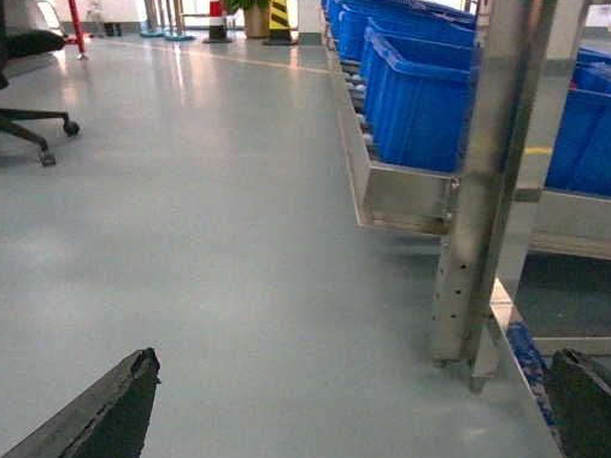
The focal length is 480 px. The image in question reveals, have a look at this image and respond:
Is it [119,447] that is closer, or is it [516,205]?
[119,447]

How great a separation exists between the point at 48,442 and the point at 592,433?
0.300ft

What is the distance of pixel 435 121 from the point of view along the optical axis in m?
0.751

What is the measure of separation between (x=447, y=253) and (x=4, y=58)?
1.646 metres

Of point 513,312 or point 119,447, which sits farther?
point 513,312

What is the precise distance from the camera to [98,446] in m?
0.074

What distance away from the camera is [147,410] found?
0.094m

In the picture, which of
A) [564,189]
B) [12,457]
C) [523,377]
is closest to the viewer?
[12,457]

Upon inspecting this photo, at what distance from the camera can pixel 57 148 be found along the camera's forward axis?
1.935 meters

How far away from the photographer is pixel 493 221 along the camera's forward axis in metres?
0.713

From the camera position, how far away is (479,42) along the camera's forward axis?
2.065ft

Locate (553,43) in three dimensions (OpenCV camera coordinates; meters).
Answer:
(0.282, -0.211, 0.552)

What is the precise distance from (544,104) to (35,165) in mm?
1760

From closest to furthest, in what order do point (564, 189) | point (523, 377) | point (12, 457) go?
point (12, 457) < point (523, 377) < point (564, 189)

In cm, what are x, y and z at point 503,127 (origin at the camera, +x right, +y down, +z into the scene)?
(26.7, -13.8, 65.2)

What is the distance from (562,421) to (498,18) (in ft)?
2.003

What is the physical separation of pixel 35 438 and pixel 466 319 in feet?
2.641

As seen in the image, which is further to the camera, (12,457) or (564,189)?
(564,189)

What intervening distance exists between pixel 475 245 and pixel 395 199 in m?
0.142

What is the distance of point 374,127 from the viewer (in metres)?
0.888

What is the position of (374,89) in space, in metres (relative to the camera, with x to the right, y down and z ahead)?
(0.134, -0.272, 0.949)

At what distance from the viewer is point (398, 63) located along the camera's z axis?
726mm

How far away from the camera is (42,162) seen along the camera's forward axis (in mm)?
1757
